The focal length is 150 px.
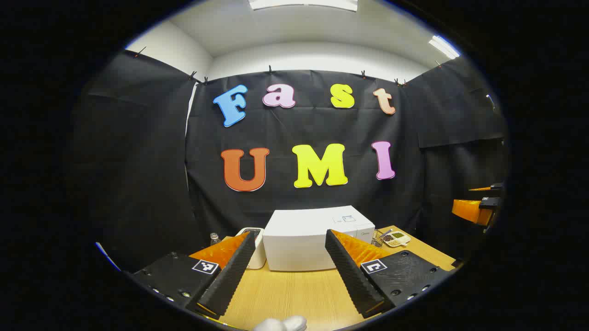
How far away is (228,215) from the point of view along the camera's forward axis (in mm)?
798

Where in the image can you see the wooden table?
[294,294]

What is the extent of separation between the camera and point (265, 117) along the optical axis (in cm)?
86.2

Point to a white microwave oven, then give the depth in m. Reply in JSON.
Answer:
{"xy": [303, 235], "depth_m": 0.414}

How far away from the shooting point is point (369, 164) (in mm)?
855

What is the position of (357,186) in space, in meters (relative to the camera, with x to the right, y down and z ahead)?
(0.414, 0.140, 0.855)

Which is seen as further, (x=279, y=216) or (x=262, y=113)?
(x=262, y=113)

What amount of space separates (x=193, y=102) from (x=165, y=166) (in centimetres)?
55.1

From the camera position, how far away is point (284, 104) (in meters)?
0.869

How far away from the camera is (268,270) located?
0.455m

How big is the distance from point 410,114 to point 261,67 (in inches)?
48.67

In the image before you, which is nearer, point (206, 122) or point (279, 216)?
point (279, 216)

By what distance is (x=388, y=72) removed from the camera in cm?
88.9

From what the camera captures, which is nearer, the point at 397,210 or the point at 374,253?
the point at 374,253

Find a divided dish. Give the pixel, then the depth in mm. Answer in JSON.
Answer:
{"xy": [396, 238], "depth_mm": 534}

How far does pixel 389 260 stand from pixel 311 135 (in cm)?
85.6

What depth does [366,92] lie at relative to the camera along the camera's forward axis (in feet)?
2.852

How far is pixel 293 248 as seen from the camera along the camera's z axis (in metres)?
0.417

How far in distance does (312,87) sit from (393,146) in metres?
0.737

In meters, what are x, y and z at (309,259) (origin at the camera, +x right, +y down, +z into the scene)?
(0.061, 0.367, 0.422)
